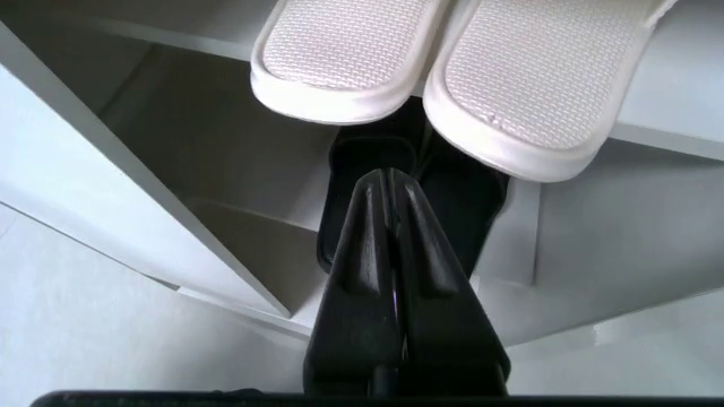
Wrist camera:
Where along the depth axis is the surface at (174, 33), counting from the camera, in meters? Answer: Around 0.208 meters.
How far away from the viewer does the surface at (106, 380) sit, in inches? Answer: 24.6 inches from the camera.
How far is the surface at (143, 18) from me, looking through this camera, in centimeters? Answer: I'd say 21.0 centimeters.
